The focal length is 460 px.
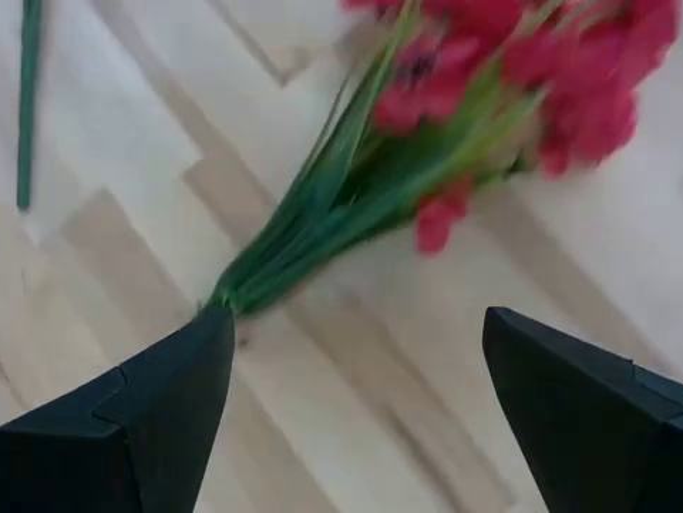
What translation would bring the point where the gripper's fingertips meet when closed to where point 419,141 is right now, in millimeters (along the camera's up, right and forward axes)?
(55, 18, 42)

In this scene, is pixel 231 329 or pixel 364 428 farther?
pixel 364 428

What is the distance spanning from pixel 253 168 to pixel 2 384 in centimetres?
14.8

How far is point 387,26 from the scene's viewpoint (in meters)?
0.18

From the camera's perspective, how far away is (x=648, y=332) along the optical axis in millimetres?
168

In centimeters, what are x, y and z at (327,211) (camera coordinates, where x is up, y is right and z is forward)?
(1.6, -0.5, 16.1)

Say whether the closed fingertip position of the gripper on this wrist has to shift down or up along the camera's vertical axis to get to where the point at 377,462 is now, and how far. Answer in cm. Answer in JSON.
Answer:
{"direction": "down", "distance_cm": 6.1}

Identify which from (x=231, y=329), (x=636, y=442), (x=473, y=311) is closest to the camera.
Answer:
(x=636, y=442)

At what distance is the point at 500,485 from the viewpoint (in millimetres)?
172

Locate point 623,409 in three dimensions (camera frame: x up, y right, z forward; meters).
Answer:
(-0.022, 0.040, 0.067)

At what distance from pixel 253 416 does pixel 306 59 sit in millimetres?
148

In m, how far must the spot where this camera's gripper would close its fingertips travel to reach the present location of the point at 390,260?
0.07

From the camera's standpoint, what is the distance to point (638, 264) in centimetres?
17.0

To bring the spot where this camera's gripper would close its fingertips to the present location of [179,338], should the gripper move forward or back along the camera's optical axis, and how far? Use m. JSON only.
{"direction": "back", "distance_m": 0.025}

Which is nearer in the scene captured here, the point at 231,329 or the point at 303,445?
the point at 231,329

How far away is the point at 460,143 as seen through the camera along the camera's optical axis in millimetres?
149

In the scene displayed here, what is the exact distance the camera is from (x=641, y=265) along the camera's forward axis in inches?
6.69

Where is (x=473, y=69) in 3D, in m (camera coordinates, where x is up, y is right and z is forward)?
(0.058, 0.041, 0.144)

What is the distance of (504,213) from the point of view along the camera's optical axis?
177 mm

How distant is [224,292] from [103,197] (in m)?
0.07

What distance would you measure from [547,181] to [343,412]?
4.61 inches

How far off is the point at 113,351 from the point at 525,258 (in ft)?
0.56

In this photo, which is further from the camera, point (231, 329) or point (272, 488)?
point (272, 488)

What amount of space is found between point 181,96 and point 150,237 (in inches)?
2.46

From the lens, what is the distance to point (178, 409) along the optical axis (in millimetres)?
72

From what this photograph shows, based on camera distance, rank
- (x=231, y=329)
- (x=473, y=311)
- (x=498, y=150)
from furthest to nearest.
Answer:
(x=473, y=311) > (x=498, y=150) > (x=231, y=329)

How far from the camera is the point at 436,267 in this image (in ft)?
0.59
